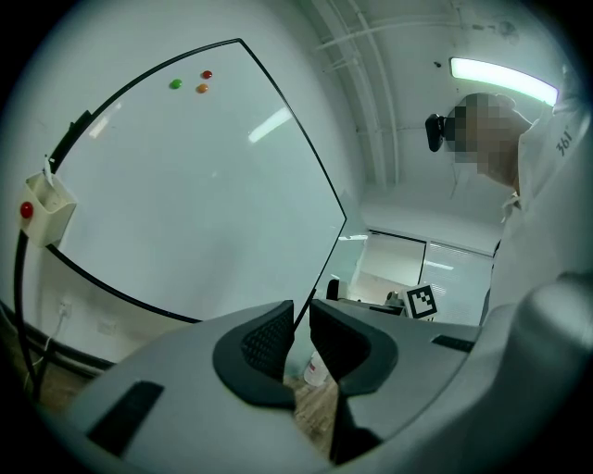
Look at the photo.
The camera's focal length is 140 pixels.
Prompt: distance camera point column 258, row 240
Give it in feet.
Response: 1.6 feet

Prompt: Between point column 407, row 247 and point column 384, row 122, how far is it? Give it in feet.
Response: 5.7 feet

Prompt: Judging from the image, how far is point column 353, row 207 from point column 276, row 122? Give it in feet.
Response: 4.9 feet

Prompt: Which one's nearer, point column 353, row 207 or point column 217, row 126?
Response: point column 217, row 126

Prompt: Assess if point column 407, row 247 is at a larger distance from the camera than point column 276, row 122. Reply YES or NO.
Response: YES

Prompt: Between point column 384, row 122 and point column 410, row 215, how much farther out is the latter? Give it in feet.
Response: 1.1 feet

